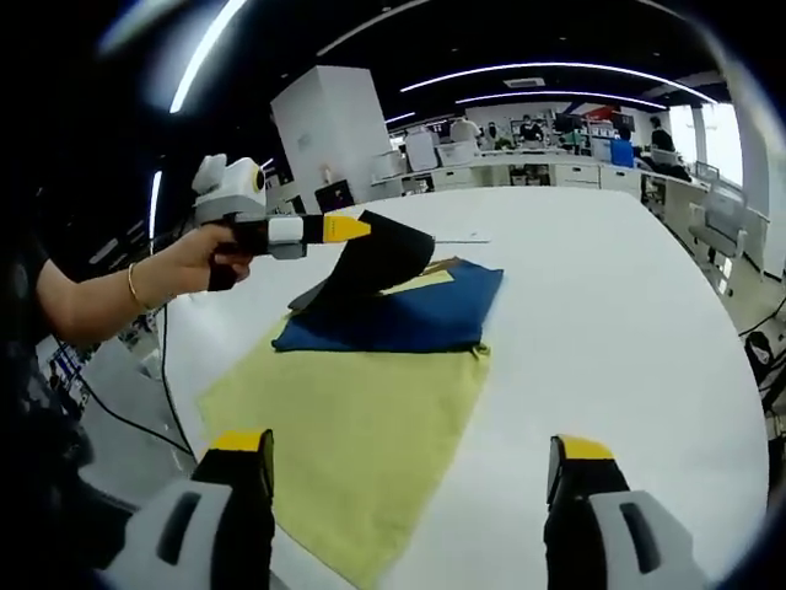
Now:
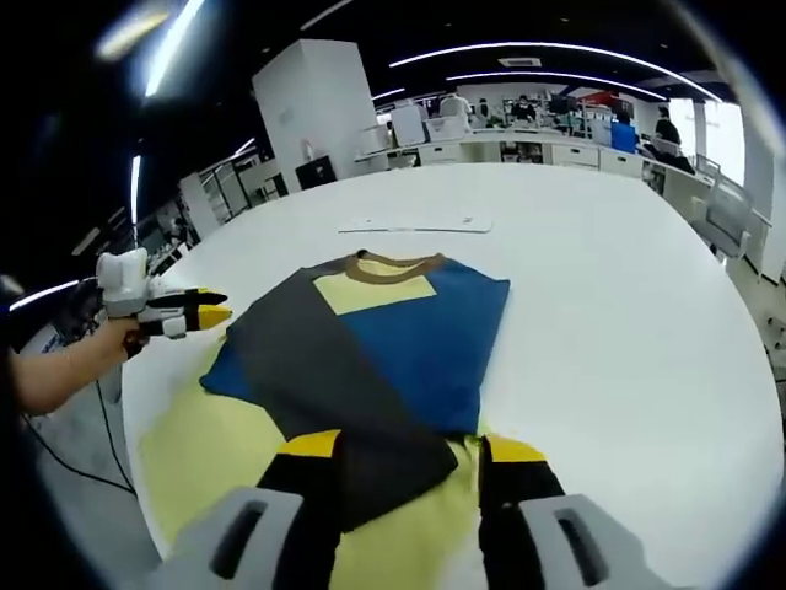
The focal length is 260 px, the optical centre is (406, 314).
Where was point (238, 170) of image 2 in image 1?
hidden
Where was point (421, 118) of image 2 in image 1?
[433, 144]
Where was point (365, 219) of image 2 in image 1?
hidden
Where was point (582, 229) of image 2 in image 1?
[562, 236]
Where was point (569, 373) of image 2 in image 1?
[538, 317]
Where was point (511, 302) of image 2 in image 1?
[505, 285]
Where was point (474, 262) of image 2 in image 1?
[480, 261]
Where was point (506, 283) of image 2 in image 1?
[500, 271]
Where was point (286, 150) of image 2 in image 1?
[305, 173]
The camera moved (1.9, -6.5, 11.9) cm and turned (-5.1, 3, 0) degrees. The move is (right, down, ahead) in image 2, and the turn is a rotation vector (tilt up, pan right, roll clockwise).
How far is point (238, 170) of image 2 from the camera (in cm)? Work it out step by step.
Same point in image 1: hidden, so can't triangulate
Estimated depth ~ 460.1 cm
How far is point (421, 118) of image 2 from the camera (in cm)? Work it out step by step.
Same point in image 1: (433, 144)
Lens distortion: too large to triangulate
Estimated depth ~ 183.1 cm
